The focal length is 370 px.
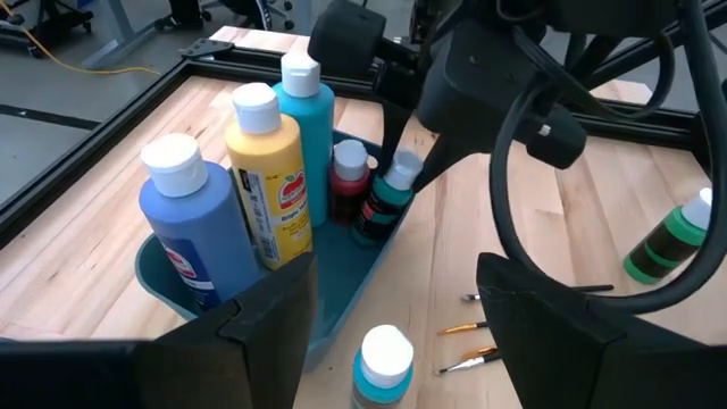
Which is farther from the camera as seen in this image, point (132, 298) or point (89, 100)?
point (89, 100)

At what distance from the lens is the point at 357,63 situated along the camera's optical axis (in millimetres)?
219

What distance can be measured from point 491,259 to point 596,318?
0.03 m

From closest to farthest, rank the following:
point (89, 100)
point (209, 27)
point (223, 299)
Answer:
point (223, 299), point (89, 100), point (209, 27)

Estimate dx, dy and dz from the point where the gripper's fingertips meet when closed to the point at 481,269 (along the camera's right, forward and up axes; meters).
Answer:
(0.022, -0.005, 0.001)

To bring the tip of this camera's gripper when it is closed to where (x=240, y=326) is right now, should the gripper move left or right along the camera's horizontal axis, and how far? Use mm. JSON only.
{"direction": "left", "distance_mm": 32}

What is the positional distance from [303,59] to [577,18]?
0.18 m

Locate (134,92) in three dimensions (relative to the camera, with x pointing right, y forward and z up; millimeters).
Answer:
(-1272, 1999, 632)

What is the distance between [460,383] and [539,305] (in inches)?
9.22

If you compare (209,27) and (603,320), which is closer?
(603,320)

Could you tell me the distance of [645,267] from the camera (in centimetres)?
33.6

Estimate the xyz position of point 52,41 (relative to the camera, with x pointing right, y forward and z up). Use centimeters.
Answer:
(-192.8, 223.9, 102.2)

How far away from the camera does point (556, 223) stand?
39.3 centimetres

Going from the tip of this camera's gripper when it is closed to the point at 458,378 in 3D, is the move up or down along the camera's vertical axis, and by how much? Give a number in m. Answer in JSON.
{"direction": "down", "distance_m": 0.111}

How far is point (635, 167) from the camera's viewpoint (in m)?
0.47

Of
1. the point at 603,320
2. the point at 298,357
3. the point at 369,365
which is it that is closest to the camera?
the point at 603,320

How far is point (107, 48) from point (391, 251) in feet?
8.91

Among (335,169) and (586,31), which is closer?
(586,31)

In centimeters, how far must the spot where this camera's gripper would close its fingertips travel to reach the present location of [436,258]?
25.1

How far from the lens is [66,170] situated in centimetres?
38.5

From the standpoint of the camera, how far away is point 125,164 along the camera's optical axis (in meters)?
0.42

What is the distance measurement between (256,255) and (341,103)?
278mm

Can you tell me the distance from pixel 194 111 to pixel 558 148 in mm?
449

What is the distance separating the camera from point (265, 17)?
2.24 meters

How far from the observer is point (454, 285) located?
33.3cm

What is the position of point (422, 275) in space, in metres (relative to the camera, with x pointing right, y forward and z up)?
(0.051, 0.338, -0.062)

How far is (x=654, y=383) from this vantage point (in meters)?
0.05
